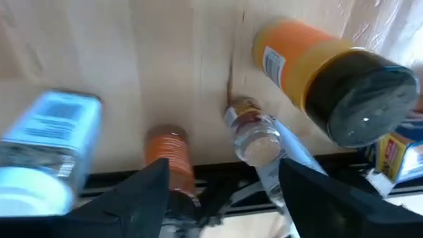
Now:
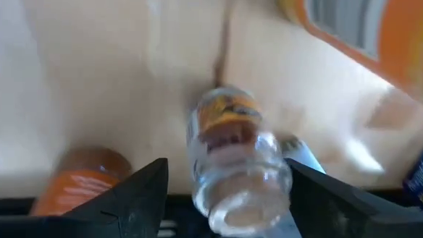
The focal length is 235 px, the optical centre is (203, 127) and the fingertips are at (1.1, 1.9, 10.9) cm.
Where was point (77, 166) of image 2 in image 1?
[160, 134]
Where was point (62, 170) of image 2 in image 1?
[152, 137]
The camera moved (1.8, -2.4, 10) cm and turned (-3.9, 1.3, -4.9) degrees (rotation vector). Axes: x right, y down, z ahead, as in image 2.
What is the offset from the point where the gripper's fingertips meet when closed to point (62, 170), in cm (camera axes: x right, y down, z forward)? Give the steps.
Same point in image 1: (152, 137)
Lens distortion: small
Without the rotation = (152, 137) rotated by (3.9, -1.3, 4.9) degrees = (146, 116)
Parallax in x = 146 - 62 = 84 px
Pixels from centre = 146 - 203 = -57 px
Depth = (focal length * move right - pixels from centre * move ahead) / parallax = (235 * 1.8 - (-57) * 10) / 84 = (423 - (-570)) / 84 = 993 / 84 = 11.8 cm
Right of the camera = (x - centre x) * depth / focal length = (62 - 203) * 11.8 / 235 = -7.1 cm
Down from the camera = (y - centre y) * depth / focal length = (170 - 127) * 11.8 / 235 = 2.2 cm
From the fingertips = (right, down, depth) - fingertips = (-7.1, 2.2, 11.8) - (1.1, 1.9, 10.9) = (-8.2, 0.3, 0.9) cm
Between the fingers? no
